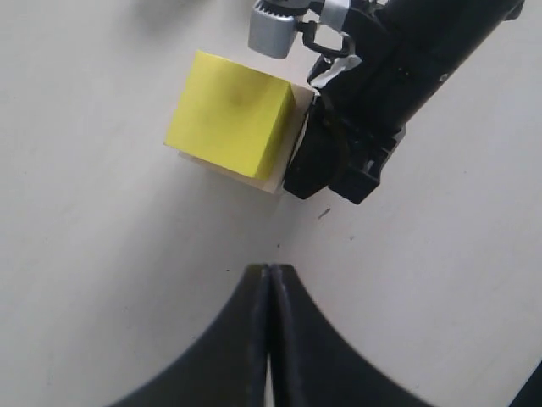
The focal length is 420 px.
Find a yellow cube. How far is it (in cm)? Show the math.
Location: (235, 108)
Edges: (215, 163), (249, 69)
Span in the image = √((249 − 215)² + (163 − 69)²) = 100 px
Actual span ≈ 5.8 cm
Distance = focal length × actual span ÷ span in the image = 420 × 5.8 ÷ 100 = 24.4 cm
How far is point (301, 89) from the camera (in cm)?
29.2
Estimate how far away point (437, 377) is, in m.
0.360
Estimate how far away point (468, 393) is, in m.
0.356
